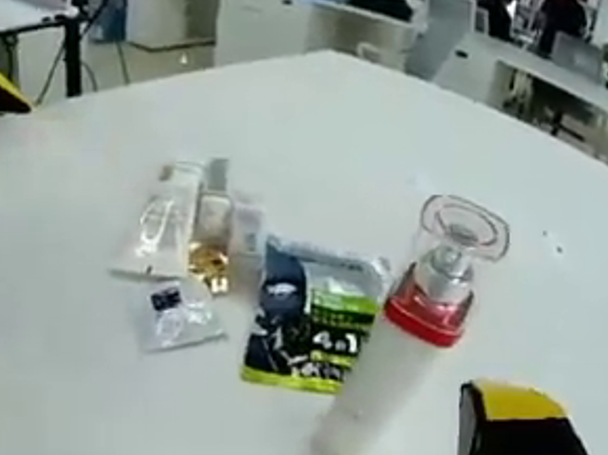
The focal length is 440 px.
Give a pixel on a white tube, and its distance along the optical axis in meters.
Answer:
(164,219), 0.376 meters

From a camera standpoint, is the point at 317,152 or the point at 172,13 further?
the point at 172,13

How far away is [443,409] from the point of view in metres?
0.294

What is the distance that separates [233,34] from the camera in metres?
2.830

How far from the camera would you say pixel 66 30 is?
0.755 meters

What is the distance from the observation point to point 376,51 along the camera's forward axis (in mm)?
2571

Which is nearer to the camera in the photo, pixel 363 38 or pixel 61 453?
pixel 61 453

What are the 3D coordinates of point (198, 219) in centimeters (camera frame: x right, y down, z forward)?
(-9.5, -0.7, 39.3)

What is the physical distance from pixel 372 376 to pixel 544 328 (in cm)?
27.8

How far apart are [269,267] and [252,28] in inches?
106.83

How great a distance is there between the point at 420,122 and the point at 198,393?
67.8cm

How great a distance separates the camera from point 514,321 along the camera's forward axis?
0.388 meters

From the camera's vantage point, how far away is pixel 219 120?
63.0 centimetres

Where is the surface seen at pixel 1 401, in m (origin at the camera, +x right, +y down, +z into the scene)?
(-0.181, 0.115, 0.216)

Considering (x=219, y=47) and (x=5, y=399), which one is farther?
(x=219, y=47)

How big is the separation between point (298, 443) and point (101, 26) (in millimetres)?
4053

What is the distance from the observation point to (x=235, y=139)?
1.923 ft

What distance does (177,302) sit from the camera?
0.321 metres

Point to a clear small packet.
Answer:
[175,313]
